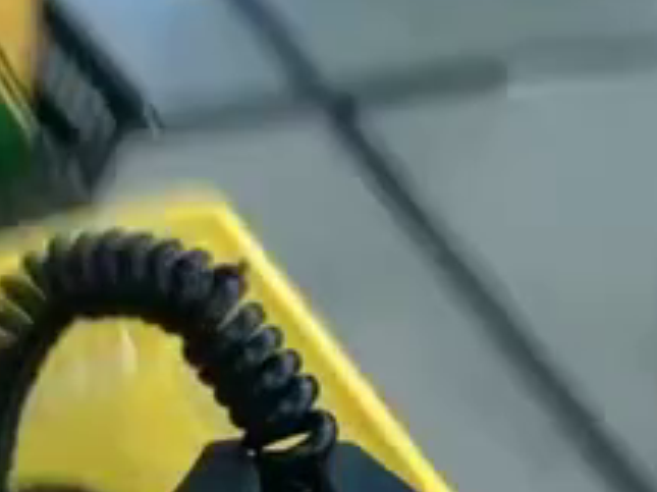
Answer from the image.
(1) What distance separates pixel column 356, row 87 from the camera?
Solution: 205.9 centimeters or so.
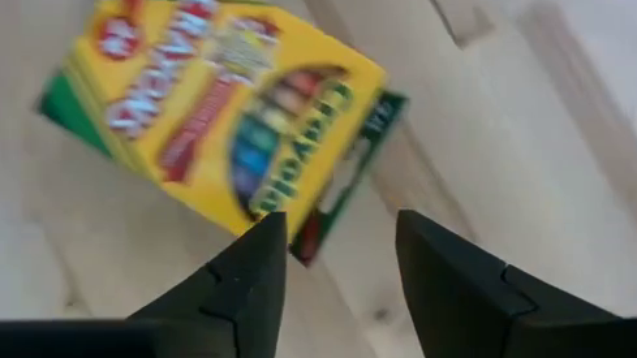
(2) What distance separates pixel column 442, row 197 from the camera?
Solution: 16.7 centimeters or so.
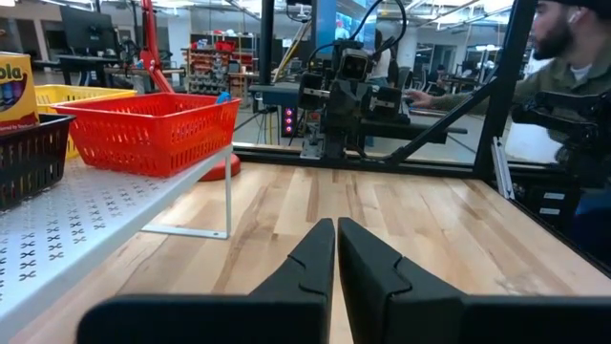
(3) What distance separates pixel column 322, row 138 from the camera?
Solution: 81.9 centimeters or so.
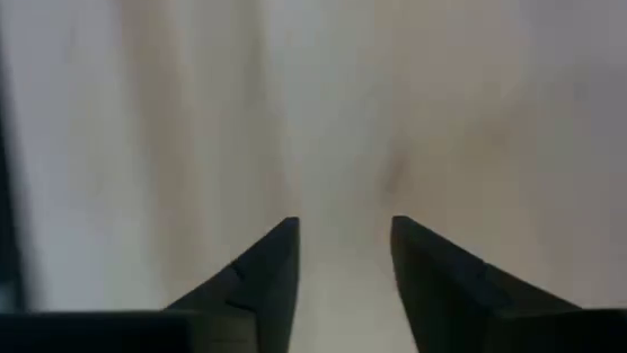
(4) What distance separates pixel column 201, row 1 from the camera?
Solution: 16.4 centimeters or so.
